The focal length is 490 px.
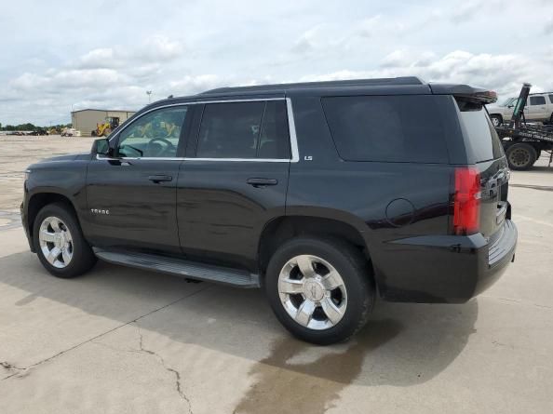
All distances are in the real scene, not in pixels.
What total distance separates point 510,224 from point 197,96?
9.78 ft

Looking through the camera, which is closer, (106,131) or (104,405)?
(104,405)

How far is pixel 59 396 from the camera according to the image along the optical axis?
291 centimetres

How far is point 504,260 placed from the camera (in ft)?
11.1

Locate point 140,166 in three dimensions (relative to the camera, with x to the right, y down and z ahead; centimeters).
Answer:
(-124, -36, 440)

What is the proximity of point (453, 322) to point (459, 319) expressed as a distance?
83mm

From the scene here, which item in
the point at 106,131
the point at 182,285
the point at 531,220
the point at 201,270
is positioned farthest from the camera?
the point at 106,131

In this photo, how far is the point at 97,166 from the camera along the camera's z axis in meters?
4.71

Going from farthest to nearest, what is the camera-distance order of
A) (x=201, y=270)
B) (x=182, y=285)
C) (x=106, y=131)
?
(x=106, y=131) → (x=182, y=285) → (x=201, y=270)

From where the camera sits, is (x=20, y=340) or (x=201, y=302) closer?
(x=20, y=340)

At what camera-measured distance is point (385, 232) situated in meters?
3.19

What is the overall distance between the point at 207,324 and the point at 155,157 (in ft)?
5.12

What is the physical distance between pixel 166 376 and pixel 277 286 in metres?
1.00

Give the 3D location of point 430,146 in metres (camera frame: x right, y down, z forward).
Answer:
(0.99, -0.39, 3.12)

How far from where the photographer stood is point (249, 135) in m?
3.88

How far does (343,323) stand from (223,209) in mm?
1269

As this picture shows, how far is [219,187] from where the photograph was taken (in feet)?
12.6

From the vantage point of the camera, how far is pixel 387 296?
130 inches

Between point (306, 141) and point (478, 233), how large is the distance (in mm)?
1332

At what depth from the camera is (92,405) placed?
2831mm

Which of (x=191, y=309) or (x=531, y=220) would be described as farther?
(x=531, y=220)

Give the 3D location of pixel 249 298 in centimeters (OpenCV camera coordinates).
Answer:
(-25, 86, 458)

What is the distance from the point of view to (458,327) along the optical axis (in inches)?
152
